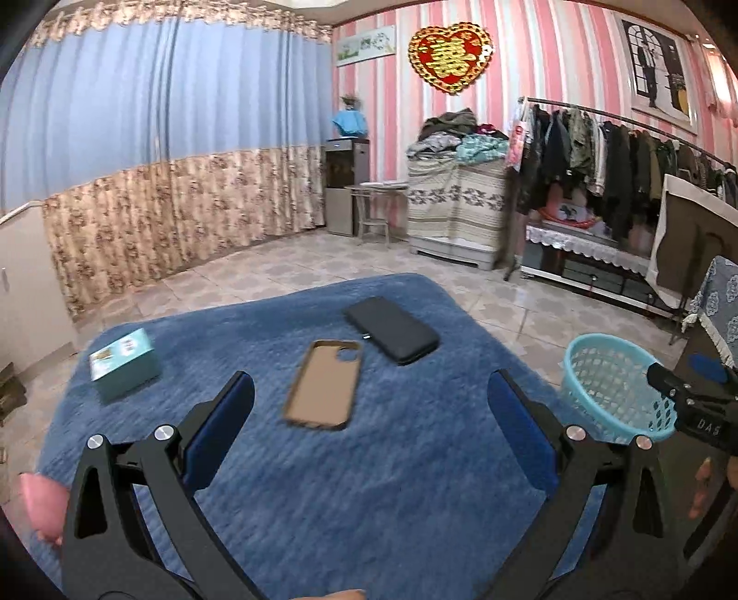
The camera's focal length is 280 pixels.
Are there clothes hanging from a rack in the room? Yes, many clothes are hanging from a rack.
Estimate how far from the lens the point at (390, 351) is. (in centimetres) about 38.3 cm
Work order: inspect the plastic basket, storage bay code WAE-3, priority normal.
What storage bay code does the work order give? The storage bay code is WAE-3.
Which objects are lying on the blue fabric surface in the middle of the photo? A brown phone case, a flat black case and a small light teal box are lying on it.
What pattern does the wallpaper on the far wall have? The wallpaper has vertical pink, red and white stripes.
